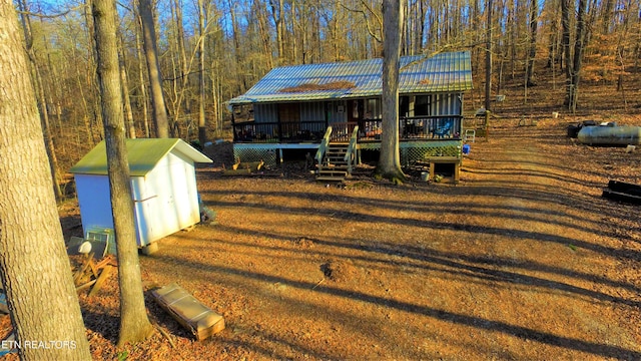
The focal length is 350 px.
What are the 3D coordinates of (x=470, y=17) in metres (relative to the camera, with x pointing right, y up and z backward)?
(14.47, 15.73, -34.28)

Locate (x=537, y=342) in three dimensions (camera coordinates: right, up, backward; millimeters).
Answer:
(3006, -2242, -4918)

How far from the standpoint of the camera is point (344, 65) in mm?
19688

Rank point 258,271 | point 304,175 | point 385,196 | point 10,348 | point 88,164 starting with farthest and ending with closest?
point 304,175, point 385,196, point 88,164, point 258,271, point 10,348

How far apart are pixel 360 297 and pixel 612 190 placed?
879cm

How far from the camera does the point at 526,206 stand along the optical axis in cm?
946

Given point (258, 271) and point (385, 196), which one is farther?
point (385, 196)

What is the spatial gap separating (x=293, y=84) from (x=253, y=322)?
14.3 metres

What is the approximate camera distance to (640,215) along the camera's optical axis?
8.67m

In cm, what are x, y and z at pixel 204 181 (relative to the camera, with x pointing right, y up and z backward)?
(-478, -2, -1465)

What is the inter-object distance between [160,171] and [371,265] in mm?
5576

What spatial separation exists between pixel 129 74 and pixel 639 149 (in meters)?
37.3

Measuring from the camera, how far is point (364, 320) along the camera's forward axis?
5.55m

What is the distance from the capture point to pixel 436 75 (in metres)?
15.6

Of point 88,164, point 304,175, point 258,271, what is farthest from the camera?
point 304,175

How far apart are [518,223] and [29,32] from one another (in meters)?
22.5

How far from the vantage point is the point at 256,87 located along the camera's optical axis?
18188 mm

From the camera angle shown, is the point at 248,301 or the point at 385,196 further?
the point at 385,196

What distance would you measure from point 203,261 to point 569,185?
36.1ft

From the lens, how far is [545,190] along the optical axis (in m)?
10.7

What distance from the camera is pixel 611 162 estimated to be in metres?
13.4

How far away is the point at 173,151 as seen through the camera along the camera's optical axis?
9.30 m

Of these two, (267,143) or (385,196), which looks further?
(267,143)
